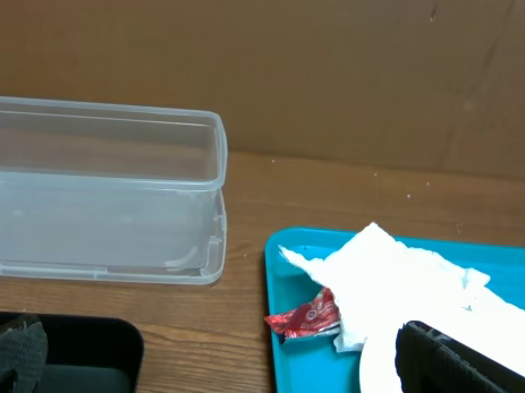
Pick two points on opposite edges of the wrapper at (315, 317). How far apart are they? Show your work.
True size ≈ 5.1 cm
Opposite edges: (279, 336), (336, 307)
Apparent size = sqrt((336 - 279)^2 + (336 - 307)^2) = 64 px
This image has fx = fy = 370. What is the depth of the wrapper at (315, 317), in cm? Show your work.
Depth = focal length * true size / apparent size = 370 * 5.1 / 64 = 29.5 cm
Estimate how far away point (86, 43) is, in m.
0.566
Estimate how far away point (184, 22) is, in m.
0.532
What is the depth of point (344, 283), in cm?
32.2
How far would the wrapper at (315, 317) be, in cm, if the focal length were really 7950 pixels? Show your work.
Depth = focal length * true size / apparent size = 7950 * 5.1 / 64 = 633.5 cm
